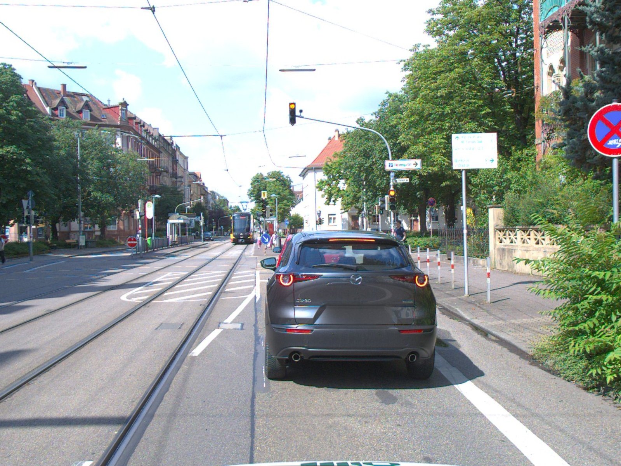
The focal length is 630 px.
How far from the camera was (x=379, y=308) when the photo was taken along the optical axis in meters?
6.09

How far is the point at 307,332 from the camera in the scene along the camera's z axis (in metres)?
5.99

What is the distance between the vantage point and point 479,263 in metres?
22.4

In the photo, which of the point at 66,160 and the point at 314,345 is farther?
the point at 66,160

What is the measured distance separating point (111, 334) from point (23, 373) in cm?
263

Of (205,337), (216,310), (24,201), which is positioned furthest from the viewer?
(24,201)

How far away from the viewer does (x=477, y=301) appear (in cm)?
1290

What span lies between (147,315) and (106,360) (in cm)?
416

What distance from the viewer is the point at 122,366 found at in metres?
7.17

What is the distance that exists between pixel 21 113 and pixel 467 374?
1840 inches

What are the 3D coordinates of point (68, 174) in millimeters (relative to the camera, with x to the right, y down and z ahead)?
(-20172, -4612, 52357)

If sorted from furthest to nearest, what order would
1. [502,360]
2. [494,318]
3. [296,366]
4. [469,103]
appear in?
[469,103]
[494,318]
[502,360]
[296,366]

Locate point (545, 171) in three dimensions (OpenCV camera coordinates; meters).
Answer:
(8.29, -2.07, 22.00)

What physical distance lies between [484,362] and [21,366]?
5.47 meters

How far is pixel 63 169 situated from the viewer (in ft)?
171

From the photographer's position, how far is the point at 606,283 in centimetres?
646

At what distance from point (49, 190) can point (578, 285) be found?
45.7 metres

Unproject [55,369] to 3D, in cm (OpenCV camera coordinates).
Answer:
(-290, 148, 716)

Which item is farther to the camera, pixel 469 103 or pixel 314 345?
pixel 469 103

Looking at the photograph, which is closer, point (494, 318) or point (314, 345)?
point (314, 345)

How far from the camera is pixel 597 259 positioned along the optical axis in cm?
673

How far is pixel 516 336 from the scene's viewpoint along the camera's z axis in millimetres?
9537

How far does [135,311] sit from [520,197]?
1365 centimetres
